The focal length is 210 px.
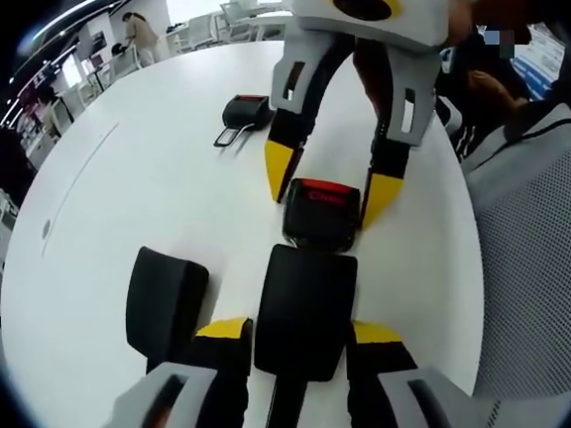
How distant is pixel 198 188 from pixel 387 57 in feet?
0.58

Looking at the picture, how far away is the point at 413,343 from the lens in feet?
0.34

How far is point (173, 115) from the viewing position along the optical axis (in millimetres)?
248

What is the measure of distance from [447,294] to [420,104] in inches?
5.46

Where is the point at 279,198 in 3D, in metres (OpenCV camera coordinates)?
(-0.005, -0.012, 0.161)

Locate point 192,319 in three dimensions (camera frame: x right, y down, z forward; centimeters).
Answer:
(-6.2, 6.9, 11.6)

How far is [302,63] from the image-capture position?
0.361 ft

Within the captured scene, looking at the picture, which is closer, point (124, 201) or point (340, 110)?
point (124, 201)

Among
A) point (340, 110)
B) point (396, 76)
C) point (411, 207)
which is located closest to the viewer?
point (396, 76)

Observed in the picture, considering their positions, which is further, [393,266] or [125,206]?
[125,206]

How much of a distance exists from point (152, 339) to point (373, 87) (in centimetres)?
22.2

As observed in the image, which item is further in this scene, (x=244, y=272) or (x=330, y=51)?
(x=244, y=272)

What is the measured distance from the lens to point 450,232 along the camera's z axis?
0.473 ft

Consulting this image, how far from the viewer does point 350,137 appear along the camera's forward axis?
20.2 centimetres

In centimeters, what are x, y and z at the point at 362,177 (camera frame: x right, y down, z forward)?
(6.7, -3.2, 17.5)

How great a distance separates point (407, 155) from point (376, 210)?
0.146 feet

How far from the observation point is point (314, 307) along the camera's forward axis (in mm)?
100

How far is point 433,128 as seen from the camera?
21.9 cm

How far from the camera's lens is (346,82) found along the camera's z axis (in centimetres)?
27.3

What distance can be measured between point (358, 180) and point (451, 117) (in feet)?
2.33

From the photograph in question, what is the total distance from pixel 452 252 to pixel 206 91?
14.86 inches

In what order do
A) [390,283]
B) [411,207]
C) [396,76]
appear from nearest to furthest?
1. [396,76]
2. [390,283]
3. [411,207]

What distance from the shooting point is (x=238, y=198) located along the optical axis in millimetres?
169
